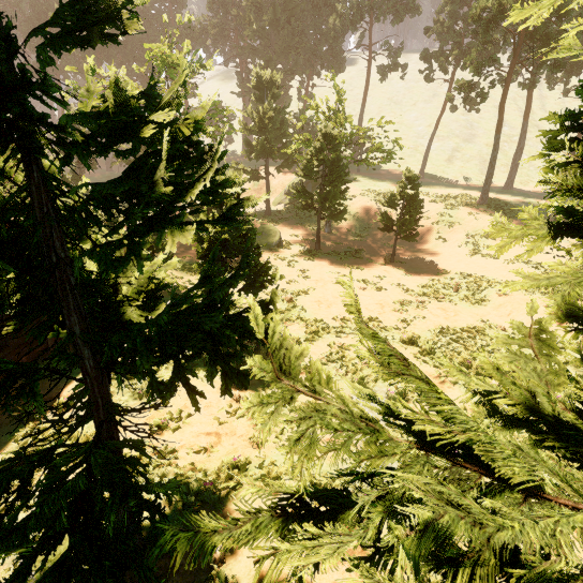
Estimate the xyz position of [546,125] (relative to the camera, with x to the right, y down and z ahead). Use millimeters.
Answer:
(47639, -31111, 64238)

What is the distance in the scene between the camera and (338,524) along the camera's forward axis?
2177 millimetres

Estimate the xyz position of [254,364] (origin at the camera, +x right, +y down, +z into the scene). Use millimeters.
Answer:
(-268, 526, 2483)

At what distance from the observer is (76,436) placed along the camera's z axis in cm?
788

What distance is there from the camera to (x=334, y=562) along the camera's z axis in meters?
2.05

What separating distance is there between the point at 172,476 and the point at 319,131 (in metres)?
21.8

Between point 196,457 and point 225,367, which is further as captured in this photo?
point 196,457

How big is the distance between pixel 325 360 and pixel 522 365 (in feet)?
25.3

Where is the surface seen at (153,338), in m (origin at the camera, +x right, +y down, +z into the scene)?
(-1.44, 0.48, 3.57)

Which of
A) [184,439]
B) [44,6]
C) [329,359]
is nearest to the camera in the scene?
[184,439]

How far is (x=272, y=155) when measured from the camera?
104 ft

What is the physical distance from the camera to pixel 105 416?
4376 mm

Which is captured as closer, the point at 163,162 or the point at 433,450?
the point at 433,450

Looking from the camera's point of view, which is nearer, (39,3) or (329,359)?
(329,359)

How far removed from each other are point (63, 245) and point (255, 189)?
41298mm

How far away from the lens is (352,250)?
2635 cm

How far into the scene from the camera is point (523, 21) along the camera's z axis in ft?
88.7

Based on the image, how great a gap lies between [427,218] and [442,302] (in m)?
15.2

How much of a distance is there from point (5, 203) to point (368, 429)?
3713mm

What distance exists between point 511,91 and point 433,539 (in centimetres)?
10123

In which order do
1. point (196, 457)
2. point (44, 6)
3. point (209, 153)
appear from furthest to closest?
point (44, 6), point (196, 457), point (209, 153)

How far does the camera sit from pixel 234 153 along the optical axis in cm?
6342

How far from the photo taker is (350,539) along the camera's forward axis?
2125mm
